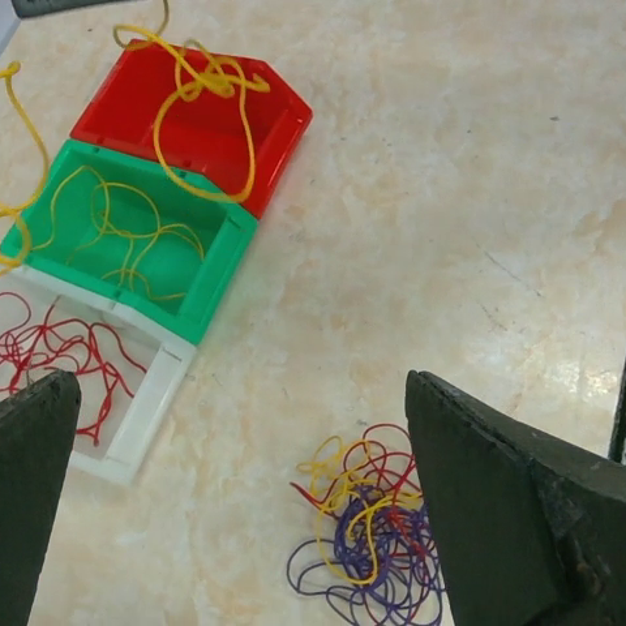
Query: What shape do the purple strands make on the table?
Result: They form a messy tangle of curving loops.
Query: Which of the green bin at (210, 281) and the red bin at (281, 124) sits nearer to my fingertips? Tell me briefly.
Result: Nearer: the green bin
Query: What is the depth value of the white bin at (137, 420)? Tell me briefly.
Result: Somewhere near 17.0 inches.
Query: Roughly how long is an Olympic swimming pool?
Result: 50 metres
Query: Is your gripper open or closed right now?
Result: My gripper is open, with its two fingers spread apart.
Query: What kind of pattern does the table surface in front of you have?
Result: It has a mottled, marble-like pattern in cream and tan.
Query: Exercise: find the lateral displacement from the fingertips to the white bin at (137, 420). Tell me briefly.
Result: 3.1 inches left or so.
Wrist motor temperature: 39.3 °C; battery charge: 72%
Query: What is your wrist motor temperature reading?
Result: 39.3 °C
